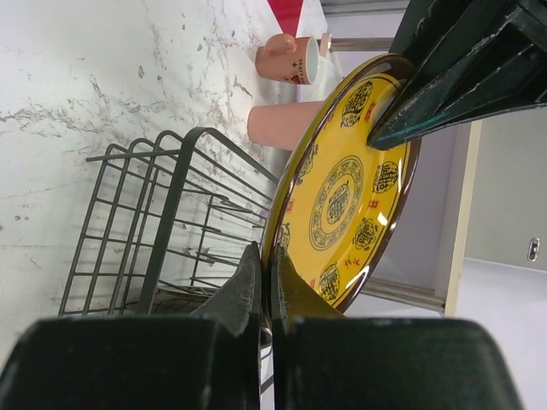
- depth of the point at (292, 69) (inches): 19.6
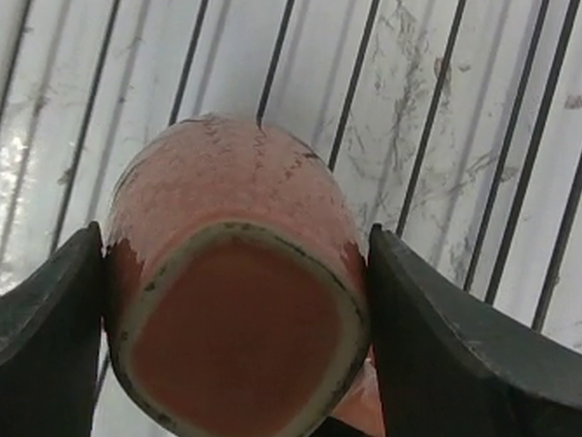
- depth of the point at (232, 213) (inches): 4.7
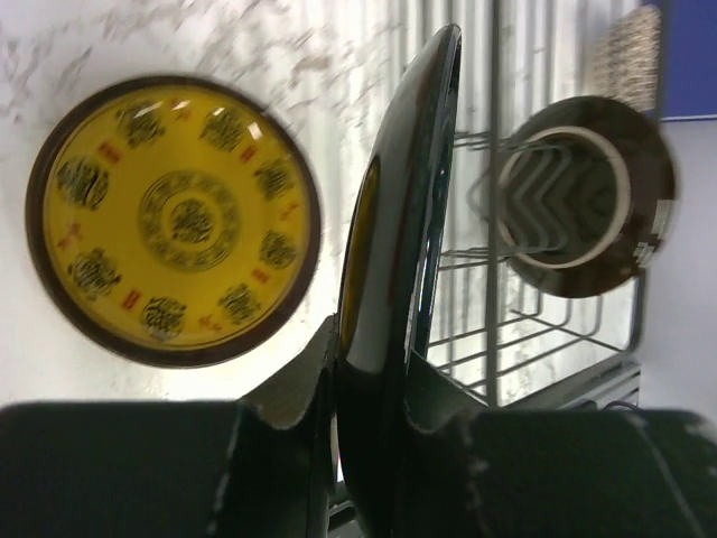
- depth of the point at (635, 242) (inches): 12.1
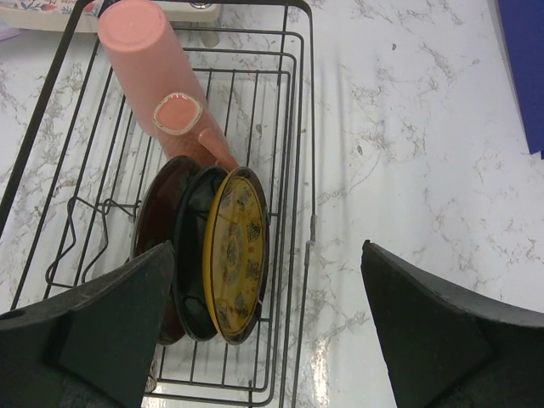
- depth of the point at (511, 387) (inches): 2.4
